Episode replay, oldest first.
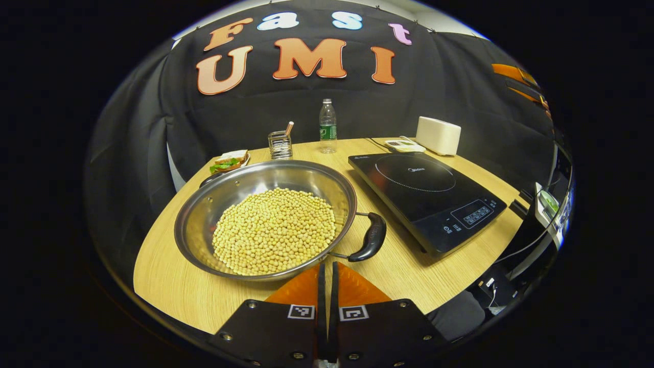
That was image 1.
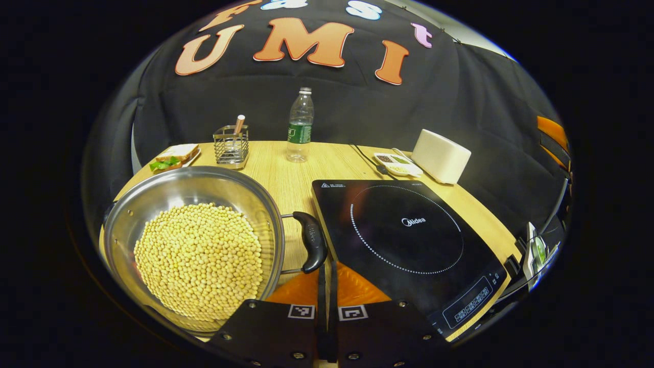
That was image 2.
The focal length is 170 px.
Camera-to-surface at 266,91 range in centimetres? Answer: 52.0 cm.
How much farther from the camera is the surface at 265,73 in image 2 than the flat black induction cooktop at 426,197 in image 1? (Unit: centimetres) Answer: 21.4 cm.
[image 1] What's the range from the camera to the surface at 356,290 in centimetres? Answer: 9.3 cm.
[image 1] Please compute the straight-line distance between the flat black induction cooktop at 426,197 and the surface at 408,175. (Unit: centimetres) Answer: 8.9 cm.
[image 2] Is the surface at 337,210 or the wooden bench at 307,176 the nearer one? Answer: The surface at 337,210.
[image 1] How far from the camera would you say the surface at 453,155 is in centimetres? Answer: 55.9 cm.
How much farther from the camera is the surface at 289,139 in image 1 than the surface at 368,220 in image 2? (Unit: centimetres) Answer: 29.9 cm.
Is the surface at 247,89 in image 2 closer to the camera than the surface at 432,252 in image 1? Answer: No.
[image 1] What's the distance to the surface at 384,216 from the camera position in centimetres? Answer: 28.5 cm.
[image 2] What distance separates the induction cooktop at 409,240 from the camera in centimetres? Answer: 18.3 cm.
